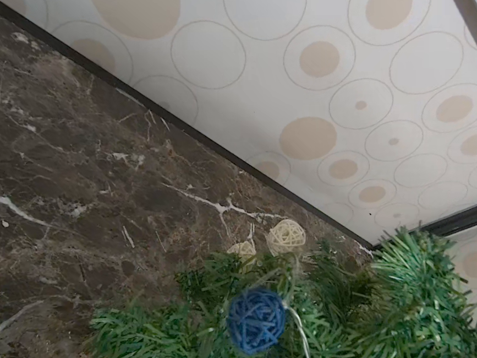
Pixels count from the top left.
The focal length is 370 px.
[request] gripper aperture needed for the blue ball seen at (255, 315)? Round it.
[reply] 0.03 meters
